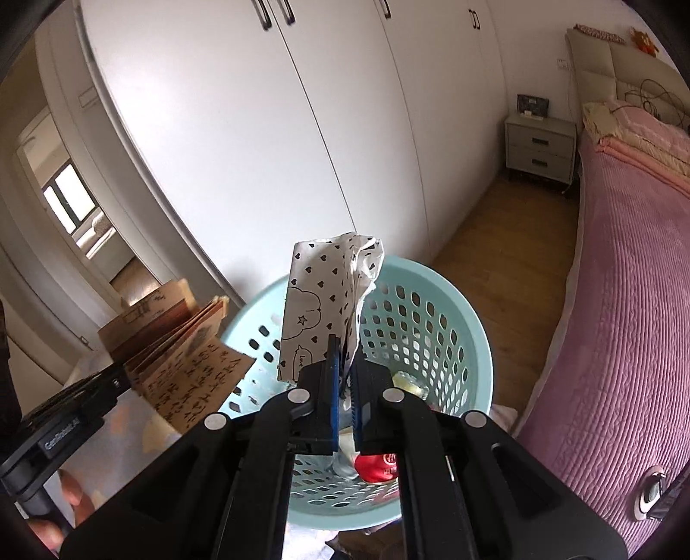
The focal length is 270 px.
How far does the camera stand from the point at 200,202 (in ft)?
1.33

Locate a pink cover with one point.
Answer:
[625,280]

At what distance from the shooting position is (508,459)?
4.8 centimetres

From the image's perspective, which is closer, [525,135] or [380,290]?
[380,290]

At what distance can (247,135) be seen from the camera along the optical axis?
421 mm

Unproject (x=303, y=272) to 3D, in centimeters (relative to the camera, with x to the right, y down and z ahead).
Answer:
(-2.4, -0.4, 15.1)

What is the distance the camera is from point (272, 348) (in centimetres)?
31.4

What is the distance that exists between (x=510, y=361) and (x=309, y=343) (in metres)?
0.92

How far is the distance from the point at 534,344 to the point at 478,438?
99.7 cm

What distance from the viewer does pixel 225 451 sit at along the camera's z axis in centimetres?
5.6

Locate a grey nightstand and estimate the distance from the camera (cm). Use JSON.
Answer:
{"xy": [539, 146], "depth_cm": 114.9}

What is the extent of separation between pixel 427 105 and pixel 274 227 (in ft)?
2.34

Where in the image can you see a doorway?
(82, 215)

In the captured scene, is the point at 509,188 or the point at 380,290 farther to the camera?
the point at 509,188

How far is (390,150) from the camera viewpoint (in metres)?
0.73

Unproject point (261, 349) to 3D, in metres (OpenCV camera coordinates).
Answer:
(-0.100, 0.084, 0.301)

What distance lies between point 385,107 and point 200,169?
54.4 cm

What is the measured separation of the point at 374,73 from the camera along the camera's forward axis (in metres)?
0.57

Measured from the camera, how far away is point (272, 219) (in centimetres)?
53.3

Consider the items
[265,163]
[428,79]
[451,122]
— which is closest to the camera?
[265,163]
